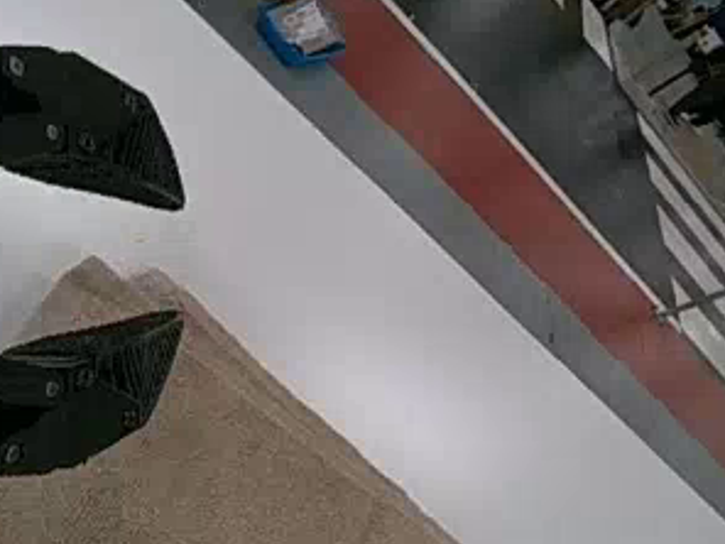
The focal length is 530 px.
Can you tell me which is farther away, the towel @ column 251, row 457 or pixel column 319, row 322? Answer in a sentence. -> Measured from the camera, the farther of the towel @ column 251, row 457 and pixel column 319, row 322 is pixel column 319, row 322.
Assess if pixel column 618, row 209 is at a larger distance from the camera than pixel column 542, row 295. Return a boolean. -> true
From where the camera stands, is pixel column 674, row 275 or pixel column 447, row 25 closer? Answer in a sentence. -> Weighing pixel column 674, row 275 against pixel column 447, row 25 for camera distance, the nearer is pixel column 447, row 25.
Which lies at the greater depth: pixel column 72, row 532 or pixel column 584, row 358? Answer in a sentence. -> Comparing pixel column 72, row 532 with pixel column 584, row 358, the object at greater depth is pixel column 584, row 358.
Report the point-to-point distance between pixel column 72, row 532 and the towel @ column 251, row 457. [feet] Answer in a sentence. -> The straight-line distance between pixel column 72, row 532 and the towel @ column 251, row 457 is 0.3 feet.
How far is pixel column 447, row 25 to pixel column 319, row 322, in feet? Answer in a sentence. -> The segment joining pixel column 447, row 25 and pixel column 319, row 322 has a length of 10.4 feet.
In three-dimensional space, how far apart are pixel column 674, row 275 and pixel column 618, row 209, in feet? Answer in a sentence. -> The actual distance between pixel column 674, row 275 and pixel column 618, row 209 is close to 2.3 feet.
